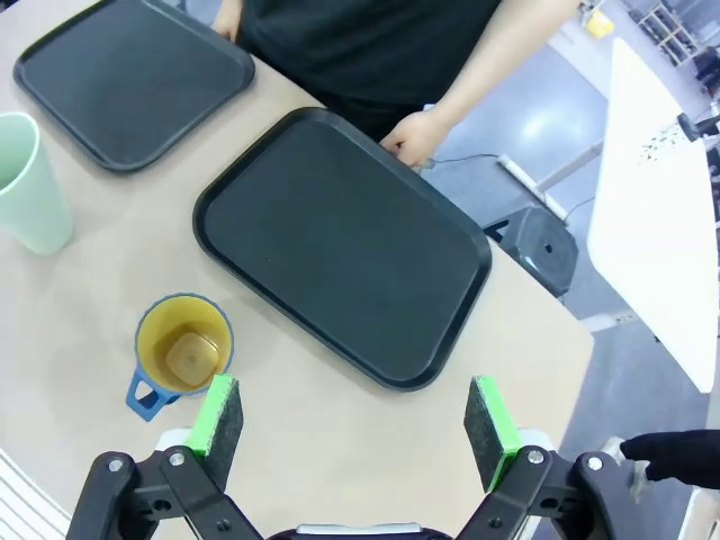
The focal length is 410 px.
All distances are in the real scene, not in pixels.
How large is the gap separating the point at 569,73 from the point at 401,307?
2844 millimetres

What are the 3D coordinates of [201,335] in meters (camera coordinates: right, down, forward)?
(-0.161, 0.055, 0.389)

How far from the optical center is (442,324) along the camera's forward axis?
0.500 metres

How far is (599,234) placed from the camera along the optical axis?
2.206 feet

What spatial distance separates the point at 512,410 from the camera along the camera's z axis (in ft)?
1.668

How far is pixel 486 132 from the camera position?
1.858 m

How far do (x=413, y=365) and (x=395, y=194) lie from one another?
222mm

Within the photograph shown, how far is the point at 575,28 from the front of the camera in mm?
2672

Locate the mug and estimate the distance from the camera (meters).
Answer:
(179, 349), 0.382 meters

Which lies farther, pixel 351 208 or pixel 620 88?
pixel 620 88

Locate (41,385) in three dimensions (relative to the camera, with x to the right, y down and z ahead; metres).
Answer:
(-0.338, 0.110, 0.323)

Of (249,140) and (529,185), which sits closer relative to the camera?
(249,140)

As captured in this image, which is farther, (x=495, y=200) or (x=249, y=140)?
(x=495, y=200)

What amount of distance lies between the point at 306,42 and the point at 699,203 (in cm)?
124.3

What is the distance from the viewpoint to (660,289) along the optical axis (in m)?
0.724

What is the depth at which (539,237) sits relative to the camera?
1245mm

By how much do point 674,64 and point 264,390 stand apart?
575.8 centimetres

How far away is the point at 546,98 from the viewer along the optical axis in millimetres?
2158
